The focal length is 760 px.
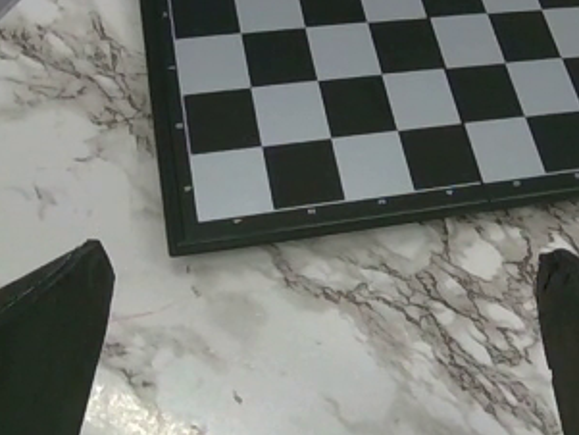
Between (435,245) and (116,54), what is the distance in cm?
20.2

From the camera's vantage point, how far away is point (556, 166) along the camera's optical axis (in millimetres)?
386

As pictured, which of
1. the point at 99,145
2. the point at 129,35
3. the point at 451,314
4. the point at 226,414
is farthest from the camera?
the point at 129,35

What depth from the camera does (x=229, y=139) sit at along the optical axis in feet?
1.243

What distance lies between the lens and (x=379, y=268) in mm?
378

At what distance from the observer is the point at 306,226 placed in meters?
0.362

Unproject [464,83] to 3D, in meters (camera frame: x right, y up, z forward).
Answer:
(0.096, 0.073, 0.404)

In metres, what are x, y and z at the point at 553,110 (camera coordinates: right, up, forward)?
(0.145, 0.059, 0.401)

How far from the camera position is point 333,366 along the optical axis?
1.168 feet

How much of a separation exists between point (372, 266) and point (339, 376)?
58 millimetres

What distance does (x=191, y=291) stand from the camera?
1.201 ft

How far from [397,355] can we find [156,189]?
0.145 meters

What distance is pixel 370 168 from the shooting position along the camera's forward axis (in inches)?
14.85

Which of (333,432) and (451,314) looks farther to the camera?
(451,314)

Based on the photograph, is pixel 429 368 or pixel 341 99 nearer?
pixel 429 368

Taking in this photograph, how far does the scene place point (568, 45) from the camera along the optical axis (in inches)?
16.60

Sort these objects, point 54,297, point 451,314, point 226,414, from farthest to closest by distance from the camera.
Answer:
point 451,314, point 226,414, point 54,297

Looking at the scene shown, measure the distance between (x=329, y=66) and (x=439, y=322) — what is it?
146 millimetres

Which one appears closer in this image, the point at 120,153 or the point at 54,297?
the point at 54,297

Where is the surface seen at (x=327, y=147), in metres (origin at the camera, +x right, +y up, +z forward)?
(0.020, 0.036, 0.381)

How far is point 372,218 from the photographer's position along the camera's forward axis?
366mm

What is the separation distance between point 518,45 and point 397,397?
210mm

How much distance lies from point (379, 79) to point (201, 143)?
102 mm
